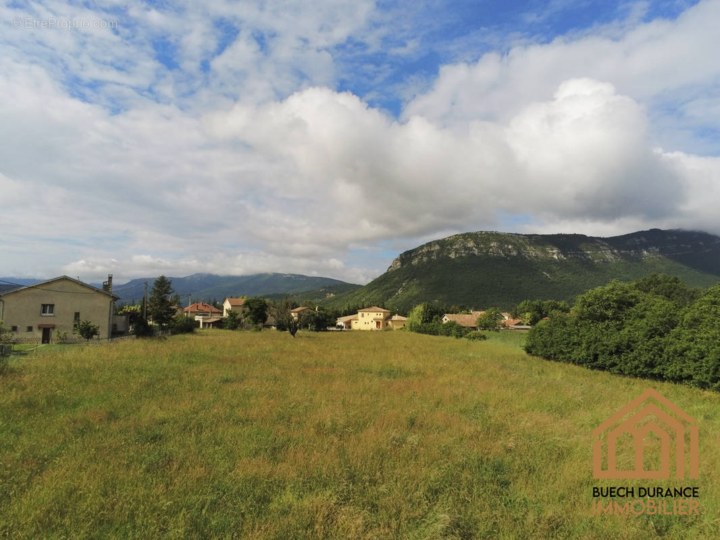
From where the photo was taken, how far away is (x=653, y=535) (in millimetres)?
4633

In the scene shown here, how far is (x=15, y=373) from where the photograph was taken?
39.5 ft

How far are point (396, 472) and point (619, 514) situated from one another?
3.51 m

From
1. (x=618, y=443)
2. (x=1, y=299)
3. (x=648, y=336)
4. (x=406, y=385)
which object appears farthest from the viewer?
(x=1, y=299)

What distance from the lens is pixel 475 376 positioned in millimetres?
16359

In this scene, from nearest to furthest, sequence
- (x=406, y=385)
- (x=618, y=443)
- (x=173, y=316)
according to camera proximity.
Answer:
(x=618, y=443)
(x=406, y=385)
(x=173, y=316)

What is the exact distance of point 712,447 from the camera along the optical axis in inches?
303

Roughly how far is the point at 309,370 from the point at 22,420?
1032 cm

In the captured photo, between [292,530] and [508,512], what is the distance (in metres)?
3.26

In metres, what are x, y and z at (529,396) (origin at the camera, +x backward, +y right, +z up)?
(-12.30, 6.41, -4.80)

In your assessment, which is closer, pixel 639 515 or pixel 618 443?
pixel 639 515

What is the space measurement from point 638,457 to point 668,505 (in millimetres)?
1851

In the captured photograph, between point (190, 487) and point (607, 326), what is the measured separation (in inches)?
1032

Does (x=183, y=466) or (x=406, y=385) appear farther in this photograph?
(x=406, y=385)

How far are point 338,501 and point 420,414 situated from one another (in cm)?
503

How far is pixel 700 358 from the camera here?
1530 centimetres

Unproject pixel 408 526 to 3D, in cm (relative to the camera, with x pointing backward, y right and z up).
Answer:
(-452, 67, -358)

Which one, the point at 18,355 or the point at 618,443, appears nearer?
the point at 618,443

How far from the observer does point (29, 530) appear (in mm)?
4117

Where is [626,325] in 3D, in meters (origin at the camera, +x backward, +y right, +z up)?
(-20.67, 16.97, -3.55)

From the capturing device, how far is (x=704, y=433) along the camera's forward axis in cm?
889

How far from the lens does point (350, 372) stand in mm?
16078

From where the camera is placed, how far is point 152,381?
40.6 ft
